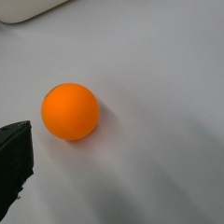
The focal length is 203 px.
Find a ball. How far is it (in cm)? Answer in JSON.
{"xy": [70, 111], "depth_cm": 12.7}
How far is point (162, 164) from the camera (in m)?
0.135
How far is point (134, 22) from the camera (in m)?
0.229
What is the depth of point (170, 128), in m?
0.149
